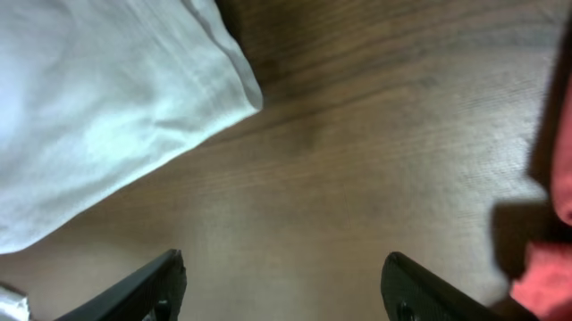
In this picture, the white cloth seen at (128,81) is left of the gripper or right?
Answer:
left
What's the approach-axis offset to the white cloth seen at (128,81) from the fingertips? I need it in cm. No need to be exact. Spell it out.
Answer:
seven centimetres
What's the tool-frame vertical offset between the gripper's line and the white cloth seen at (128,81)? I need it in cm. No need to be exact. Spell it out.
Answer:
up five centimetres
